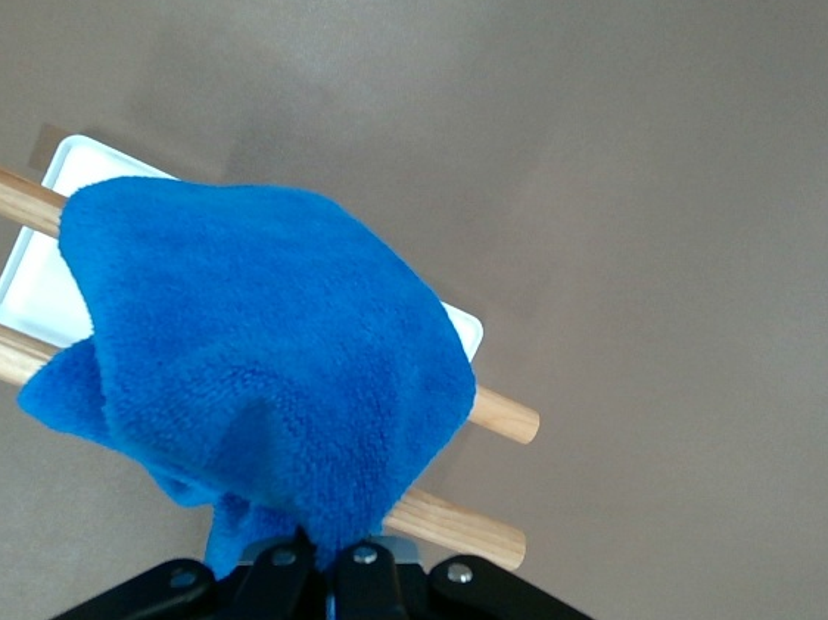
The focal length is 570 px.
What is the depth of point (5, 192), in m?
0.184
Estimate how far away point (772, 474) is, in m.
0.371
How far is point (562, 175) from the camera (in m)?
0.327
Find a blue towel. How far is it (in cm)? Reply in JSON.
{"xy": [271, 360], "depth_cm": 15.4}
